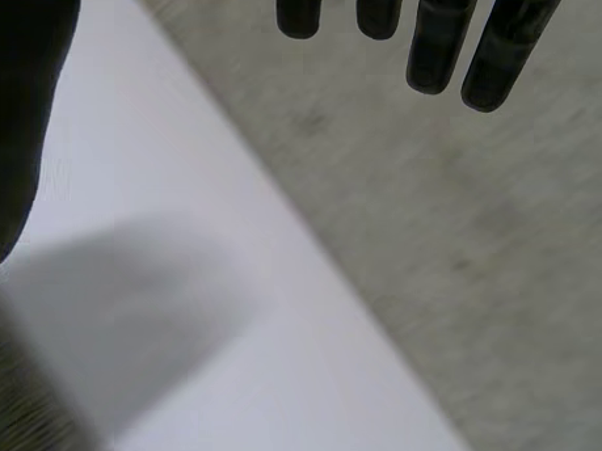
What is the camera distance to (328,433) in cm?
37.8

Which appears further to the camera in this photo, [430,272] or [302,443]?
[430,272]

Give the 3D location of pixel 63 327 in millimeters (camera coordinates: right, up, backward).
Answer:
(-124, -53, -265)

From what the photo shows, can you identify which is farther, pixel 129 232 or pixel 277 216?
pixel 277 216

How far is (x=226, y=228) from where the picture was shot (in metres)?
0.432

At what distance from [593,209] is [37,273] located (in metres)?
0.445

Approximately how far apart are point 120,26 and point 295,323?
1.067 feet

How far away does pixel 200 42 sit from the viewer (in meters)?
0.549

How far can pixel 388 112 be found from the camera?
0.504 m

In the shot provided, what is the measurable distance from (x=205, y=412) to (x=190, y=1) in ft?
1.410

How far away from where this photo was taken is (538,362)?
1.650ft

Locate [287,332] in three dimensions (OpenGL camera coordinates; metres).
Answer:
(-0.011, -0.084, -0.411)

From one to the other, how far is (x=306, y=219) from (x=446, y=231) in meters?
0.142

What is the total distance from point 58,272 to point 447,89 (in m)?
0.371

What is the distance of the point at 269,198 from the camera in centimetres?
52.1

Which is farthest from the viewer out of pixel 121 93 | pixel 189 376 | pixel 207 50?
pixel 207 50

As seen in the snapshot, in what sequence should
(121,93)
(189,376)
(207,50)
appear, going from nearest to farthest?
(189,376)
(121,93)
(207,50)

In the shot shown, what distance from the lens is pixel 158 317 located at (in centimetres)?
31.7

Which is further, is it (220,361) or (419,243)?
(419,243)

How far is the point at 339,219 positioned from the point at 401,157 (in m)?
0.089

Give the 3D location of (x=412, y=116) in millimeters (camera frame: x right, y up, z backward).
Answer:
(106, 105, -497)

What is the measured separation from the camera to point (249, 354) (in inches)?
14.21

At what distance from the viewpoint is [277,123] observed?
54.0 centimetres
